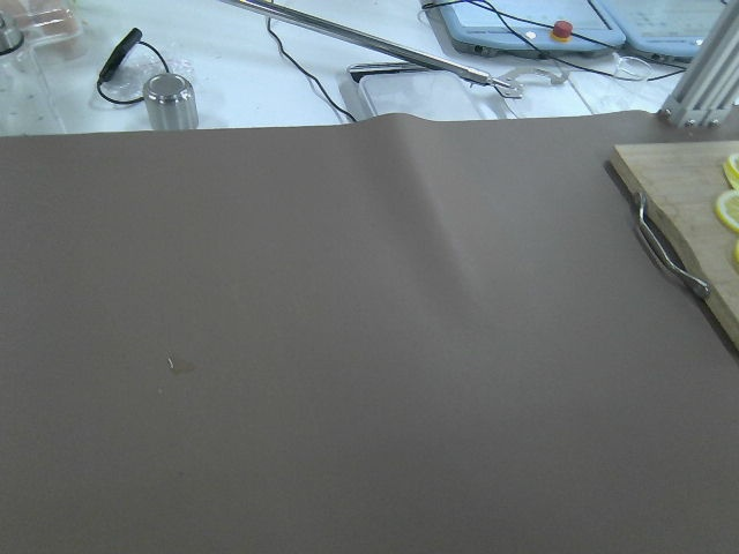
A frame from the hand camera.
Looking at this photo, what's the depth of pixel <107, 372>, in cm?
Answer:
about 35.4 centimeters
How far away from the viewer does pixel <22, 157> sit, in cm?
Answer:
about 45.8 centimeters
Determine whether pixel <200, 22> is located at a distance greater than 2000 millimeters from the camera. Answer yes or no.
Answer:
no
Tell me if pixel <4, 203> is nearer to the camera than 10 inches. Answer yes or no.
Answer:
no
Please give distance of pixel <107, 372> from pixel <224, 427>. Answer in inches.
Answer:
about 3.5 inches
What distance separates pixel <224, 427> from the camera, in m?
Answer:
about 0.341 meters
